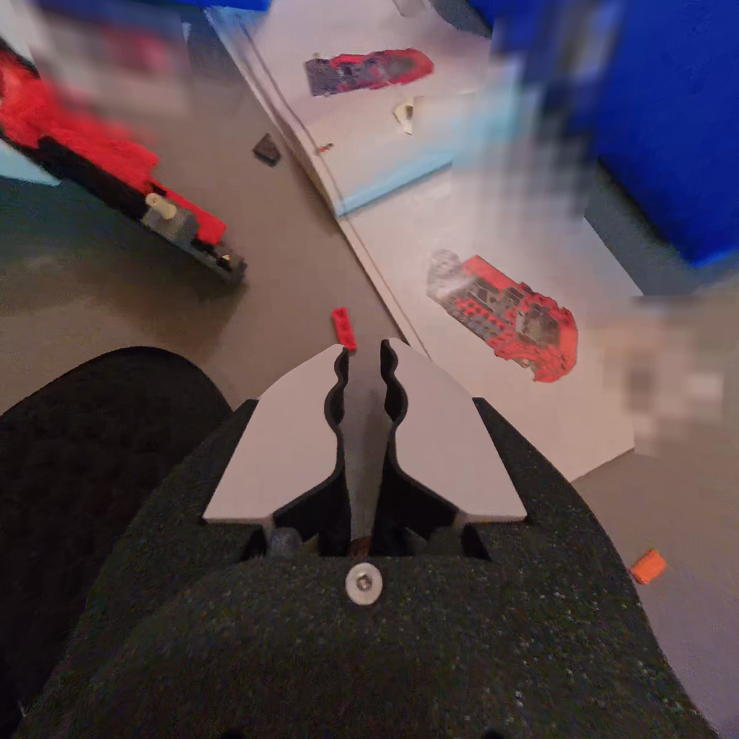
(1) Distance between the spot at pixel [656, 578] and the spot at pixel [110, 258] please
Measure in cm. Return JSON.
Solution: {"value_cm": 33.5}
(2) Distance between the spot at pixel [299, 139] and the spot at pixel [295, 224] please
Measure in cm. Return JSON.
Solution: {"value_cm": 4.3}
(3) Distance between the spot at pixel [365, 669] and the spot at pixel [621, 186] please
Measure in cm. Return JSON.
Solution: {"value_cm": 25.4}
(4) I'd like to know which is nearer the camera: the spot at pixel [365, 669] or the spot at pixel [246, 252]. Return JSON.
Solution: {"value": "spot at pixel [365, 669]"}
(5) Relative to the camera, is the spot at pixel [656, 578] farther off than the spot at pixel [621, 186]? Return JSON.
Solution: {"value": false}
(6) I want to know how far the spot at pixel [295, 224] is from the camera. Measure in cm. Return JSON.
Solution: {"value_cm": 18.5}
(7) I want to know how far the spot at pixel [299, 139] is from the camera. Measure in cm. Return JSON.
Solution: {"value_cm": 17.1}
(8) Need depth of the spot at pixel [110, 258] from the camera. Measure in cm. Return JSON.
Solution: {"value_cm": 18.3}
